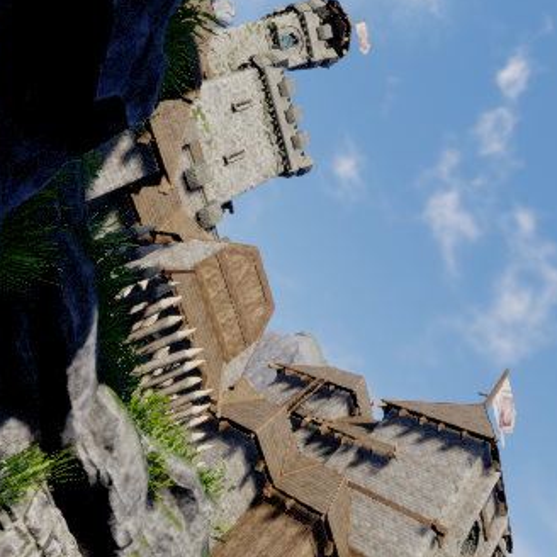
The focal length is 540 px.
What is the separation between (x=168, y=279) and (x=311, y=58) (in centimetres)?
4176

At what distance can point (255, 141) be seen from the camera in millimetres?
47786

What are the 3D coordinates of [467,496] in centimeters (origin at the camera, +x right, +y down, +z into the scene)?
(933, 1034, 2709)

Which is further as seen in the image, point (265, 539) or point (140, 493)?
point (265, 539)

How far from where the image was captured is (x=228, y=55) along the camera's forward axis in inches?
1864

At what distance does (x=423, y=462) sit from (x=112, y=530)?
21116mm

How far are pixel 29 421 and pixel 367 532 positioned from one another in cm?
2086

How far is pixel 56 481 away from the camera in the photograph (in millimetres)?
9409

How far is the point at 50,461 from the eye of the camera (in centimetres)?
899

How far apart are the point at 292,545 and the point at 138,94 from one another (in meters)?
22.2

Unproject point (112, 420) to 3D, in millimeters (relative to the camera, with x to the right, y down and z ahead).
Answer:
(-2686, 2269, 9890)

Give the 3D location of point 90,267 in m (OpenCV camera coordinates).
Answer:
(-2.53, -0.22, 7.88)

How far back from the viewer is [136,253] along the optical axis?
39.0 ft

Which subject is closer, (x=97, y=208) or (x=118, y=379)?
(x=118, y=379)

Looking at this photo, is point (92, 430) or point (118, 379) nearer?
point (92, 430)

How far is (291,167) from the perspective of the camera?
1991 inches

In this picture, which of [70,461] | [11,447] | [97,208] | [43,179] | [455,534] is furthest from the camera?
[455,534]

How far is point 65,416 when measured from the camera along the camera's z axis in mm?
9083

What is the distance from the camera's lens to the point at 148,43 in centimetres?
339

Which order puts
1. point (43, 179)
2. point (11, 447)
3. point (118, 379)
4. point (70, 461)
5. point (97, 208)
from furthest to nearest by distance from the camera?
point (97, 208) > point (118, 379) > point (70, 461) > point (11, 447) > point (43, 179)

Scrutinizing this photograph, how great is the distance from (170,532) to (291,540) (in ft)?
41.1

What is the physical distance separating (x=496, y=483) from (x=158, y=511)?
22.4 metres

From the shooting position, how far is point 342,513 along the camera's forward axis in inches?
1009
